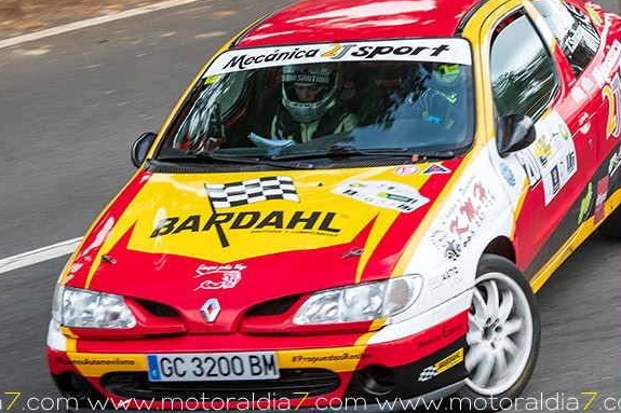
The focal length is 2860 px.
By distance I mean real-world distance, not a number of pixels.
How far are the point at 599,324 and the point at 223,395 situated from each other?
2889 mm

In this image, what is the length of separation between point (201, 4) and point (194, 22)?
1.08 metres

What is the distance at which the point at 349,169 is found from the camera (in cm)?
1256

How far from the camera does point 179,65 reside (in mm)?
22479

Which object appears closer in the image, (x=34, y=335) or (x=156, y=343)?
(x=156, y=343)

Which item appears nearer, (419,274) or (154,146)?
(419,274)

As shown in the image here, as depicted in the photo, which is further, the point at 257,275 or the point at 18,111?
the point at 18,111

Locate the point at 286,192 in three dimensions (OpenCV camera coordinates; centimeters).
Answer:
(-10, -6, 1231)

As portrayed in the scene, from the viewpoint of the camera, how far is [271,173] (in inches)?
501

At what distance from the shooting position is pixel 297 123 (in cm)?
1328

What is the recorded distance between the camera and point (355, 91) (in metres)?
13.3

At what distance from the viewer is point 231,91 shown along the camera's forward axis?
546 inches

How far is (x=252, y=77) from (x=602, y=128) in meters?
2.01

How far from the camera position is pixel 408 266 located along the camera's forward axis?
445 inches

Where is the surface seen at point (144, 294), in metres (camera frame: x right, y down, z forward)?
(-0.67, 0.35, 11.47)

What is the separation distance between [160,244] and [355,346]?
1.25m

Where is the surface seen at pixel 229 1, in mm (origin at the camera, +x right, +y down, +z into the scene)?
(-732, -1855, 25816)

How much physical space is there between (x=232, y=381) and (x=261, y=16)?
1357 centimetres

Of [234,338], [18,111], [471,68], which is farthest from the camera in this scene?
[18,111]

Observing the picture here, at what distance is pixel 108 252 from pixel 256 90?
1.89 meters

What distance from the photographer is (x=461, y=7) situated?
14.4m

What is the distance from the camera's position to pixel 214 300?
11230mm

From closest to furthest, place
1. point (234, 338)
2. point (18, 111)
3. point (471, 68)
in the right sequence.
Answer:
point (234, 338)
point (471, 68)
point (18, 111)
